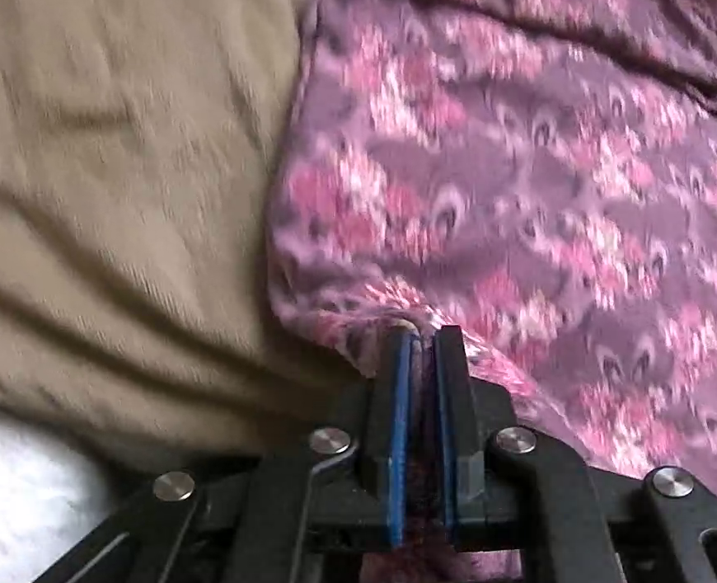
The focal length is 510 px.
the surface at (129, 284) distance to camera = 18.5 cm
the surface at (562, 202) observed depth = 24.5 cm
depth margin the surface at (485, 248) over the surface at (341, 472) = 14.7 cm
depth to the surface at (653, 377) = 23.4 cm
